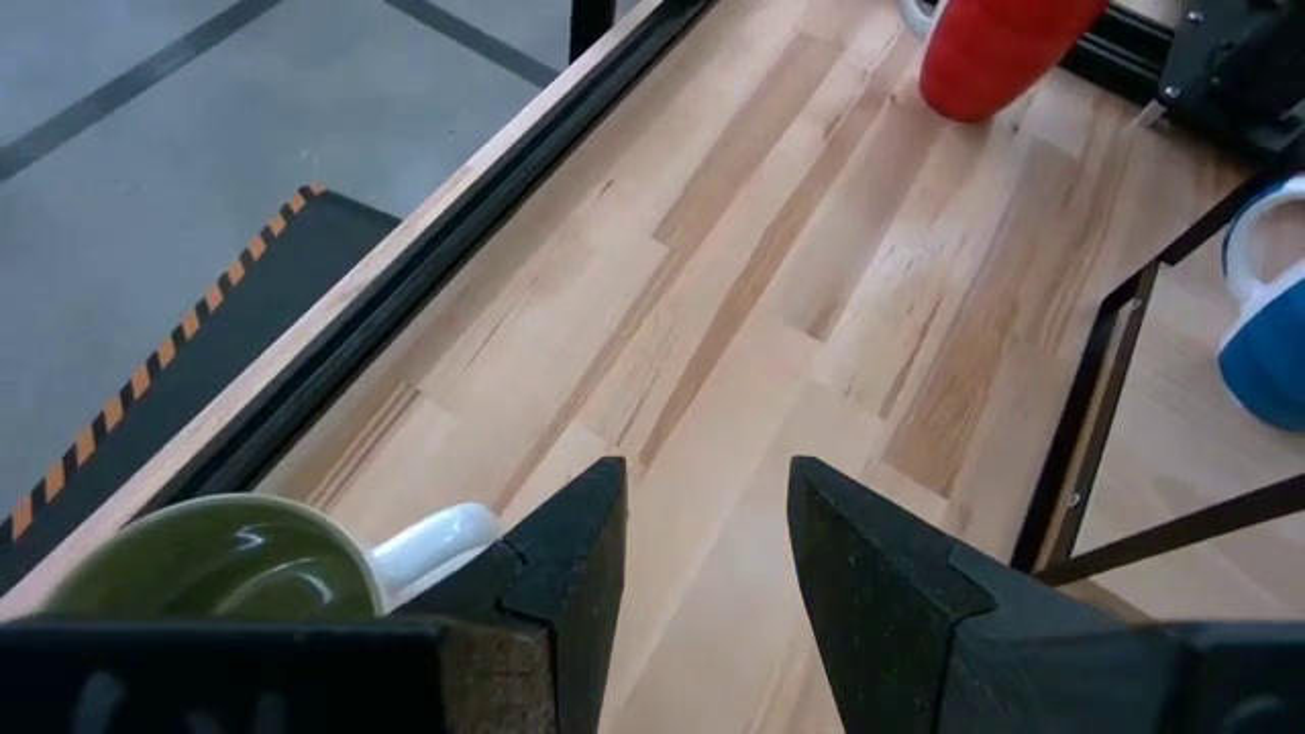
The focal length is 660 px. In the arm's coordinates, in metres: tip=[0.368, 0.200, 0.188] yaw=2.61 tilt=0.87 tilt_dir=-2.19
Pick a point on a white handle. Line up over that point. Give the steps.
White handle: at (451, 537)
Going straight down, the gripper lands at: (633, 645)
Gap right in the picture ≈ -0.065 m
Gap up in the picture ≈ 0.021 m
Picture right, in the arm's axes = (cos(yaw), sin(yaw)) = (cos(2.61), sin(2.61)) = (-0.862, 0.507)
Picture up, in the arm's axes = (-sin(yaw), cos(yaw)) = (-0.507, -0.862)
Move = gap right × picture right + gap up × picture up = -0.065 × (-0.862, 0.507) + 0.021 × (-0.507, -0.862) = (0.045, -0.051) m
New position = tip + move = (0.368, 0.200) + (0.045, -0.051) = (0.413, 0.149) m
Length of the move = √(0.045² + (-0.051)²) = 0.068 m
Already lined up (within 0.02 m)? 0.068 ≥ 0.02, so no
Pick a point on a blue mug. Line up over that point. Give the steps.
Blue mug: at (1261, 349)
Going straight down, the gripper lands at: (633, 645)
Gap right in the picture ≈ 0.285 m
Gap up in the picture ≈ 0.121 m
Picture right, in the arm's axes = (cos(yaw), sin(yaw)) = (cos(2.61), sin(2.61)) = (-0.862, 0.507)
Picture up, in the arm's axes = (-sin(yaw), cos(yaw)) = (-0.507, -0.862)
Move = gap right × picture right + gap up × picture up = 0.285 × (-0.862, 0.507) + 0.121 × (-0.507, -0.862) = (-0.307, 0.040) m
New position = tip + move = (0.368, 0.200) + (-0.307, 0.040) = (0.061, 0.240) m
Length of the move = √((-0.307)² + 0.040²) = 0.310 m
Already lined up (within 0.02 m)? 0.310 ≥ 0.02, so no
